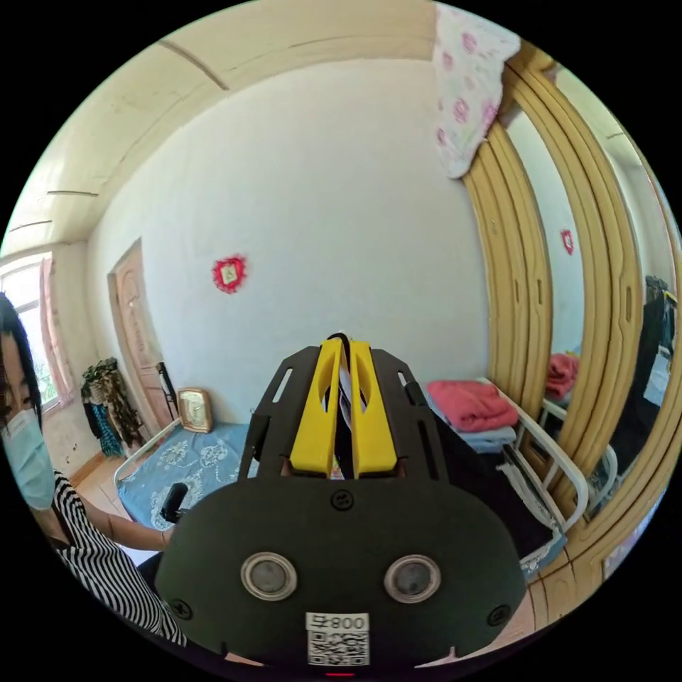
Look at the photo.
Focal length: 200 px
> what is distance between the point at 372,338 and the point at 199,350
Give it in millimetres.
1353 millimetres or so.
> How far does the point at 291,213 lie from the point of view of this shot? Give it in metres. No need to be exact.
Approximately 1.03 metres.
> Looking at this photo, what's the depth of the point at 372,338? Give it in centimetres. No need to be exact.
I'd estimate 115 centimetres.
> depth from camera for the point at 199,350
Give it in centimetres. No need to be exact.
That's 138 centimetres.
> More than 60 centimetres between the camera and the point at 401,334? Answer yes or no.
yes
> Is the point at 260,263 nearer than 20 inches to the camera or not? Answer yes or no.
no
